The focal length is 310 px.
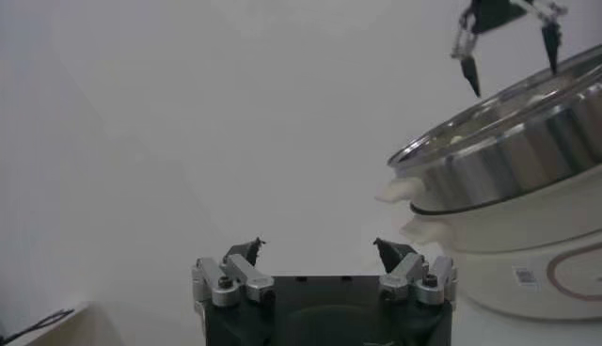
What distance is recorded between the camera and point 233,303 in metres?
0.150

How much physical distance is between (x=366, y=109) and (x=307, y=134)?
0.477 ft

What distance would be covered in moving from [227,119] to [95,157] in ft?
0.951

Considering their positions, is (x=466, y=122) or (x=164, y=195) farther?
(x=164, y=195)

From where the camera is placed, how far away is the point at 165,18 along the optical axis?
64.7cm

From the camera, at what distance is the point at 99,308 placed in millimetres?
671

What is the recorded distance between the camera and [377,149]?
70.1 cm

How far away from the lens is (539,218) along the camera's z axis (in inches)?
11.09

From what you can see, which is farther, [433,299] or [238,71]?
[238,71]

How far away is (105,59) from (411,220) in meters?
0.673

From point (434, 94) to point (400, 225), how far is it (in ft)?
1.015

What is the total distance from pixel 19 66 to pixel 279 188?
0.590 m

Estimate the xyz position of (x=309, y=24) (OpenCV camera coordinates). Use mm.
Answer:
(16, -328, 678)

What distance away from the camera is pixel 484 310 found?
1.294ft

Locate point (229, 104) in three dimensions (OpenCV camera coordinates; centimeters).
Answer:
(-15.7, -15.0, 67.0)

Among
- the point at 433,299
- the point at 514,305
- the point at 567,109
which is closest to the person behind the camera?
the point at 433,299

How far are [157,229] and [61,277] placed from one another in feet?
0.753

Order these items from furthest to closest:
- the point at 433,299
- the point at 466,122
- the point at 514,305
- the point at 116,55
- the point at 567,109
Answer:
1. the point at 116,55
2. the point at 466,122
3. the point at 514,305
4. the point at 567,109
5. the point at 433,299

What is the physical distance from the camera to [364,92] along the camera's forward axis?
0.693 meters

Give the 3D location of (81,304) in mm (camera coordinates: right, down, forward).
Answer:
(-482, 283, 667)

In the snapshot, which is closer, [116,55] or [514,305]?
[514,305]

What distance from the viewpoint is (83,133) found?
64.8 cm

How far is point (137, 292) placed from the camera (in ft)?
2.214
